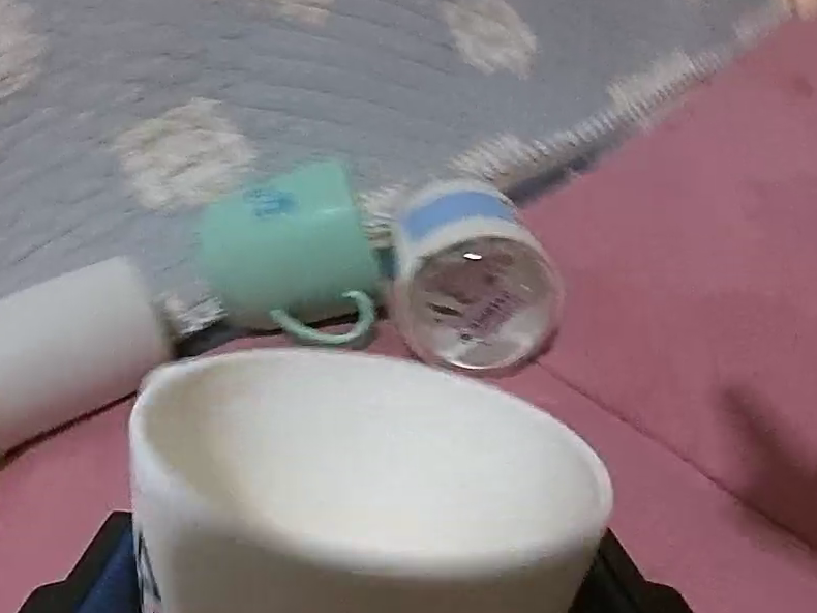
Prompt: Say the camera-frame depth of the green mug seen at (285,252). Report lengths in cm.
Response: 32.5 cm

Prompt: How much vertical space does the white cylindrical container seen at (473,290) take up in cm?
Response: 6.3 cm

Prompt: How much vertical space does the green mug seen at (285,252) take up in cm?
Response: 7.8 cm

